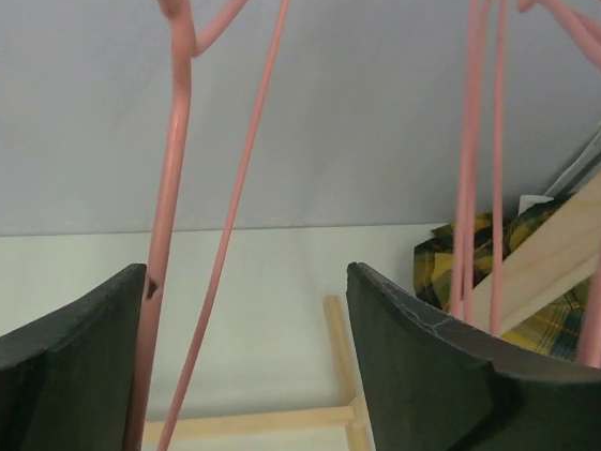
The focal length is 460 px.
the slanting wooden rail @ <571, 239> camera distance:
0.199 m
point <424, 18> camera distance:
0.401 m
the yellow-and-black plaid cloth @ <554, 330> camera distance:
0.450 m
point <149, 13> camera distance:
0.353 m
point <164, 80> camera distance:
0.407 m
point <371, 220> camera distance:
0.646 m
